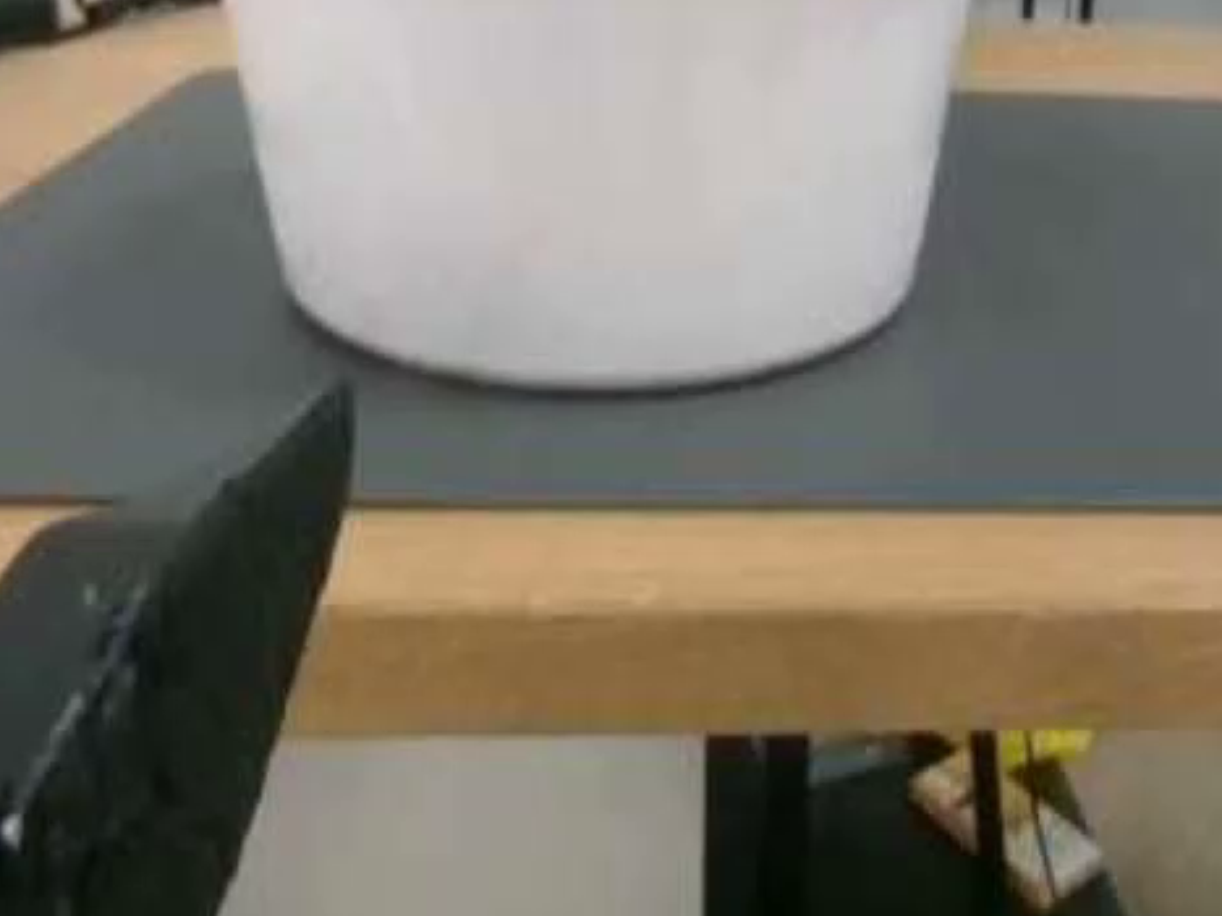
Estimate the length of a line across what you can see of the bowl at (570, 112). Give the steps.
Physical span ≈ 19.0 cm
Endpoints: (247, 112), (945, 112)
Span in the image = 945 − 247 = 698 px
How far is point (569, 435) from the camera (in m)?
0.327
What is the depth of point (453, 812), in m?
1.071
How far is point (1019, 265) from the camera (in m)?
0.445
